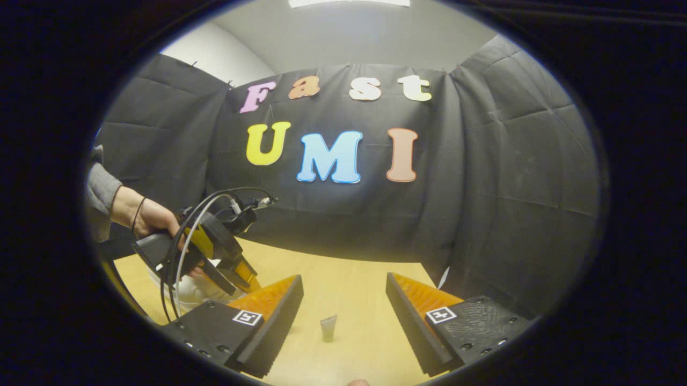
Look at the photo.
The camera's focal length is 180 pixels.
**Question:** Tell me how far into the scene the spot at pixel <315, 121> sits, measured from the camera. [cm] Just the number.
**Answer:** 92.6

**Question:** Find the distance between the spot at pixel <311, 259> and the camera. [cm] Just the number.
**Answer:** 71.3

**Question:** I'd like the distance from the camera to the spot at pixel <388, 203>. [cm] Just the number.
**Answer:** 84.4

**Question:** Okay, the spot at pixel <409, 303> versus the spot at pixel <322, 257>: which one's closer to the camera?
**Answer:** spot at pixel <409, 303>

**Question:** How far into the scene is the spot at pixel <353, 277>, counting from the camera? [cm] Just the number.
**Answer:** 58.4

**Question:** Between the spot at pixel <387, 83> and the spot at pixel <409, 303>, how far is it? [cm] Just the number.
**Answer:** 118.5

**Question:** How far does the spot at pixel <322, 257> sit from the spot at pixel <311, 259>? [cm] Just the number.
**Answer:** 5.4

**Question:** Say whether the spot at pixel <387, 83> is located less than 58 centimetres from the camera that shot this. Return a boolean.
**Answer:** false

